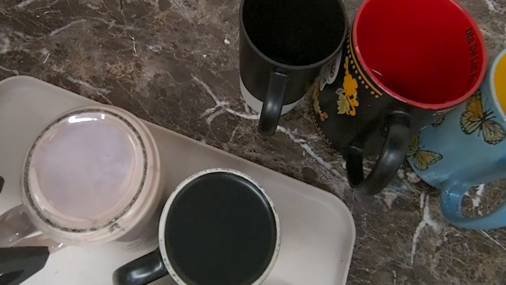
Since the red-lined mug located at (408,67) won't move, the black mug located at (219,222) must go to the right in the image to meet it.
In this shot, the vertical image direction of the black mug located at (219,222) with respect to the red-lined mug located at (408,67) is down.
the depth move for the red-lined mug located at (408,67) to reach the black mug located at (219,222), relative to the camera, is closer
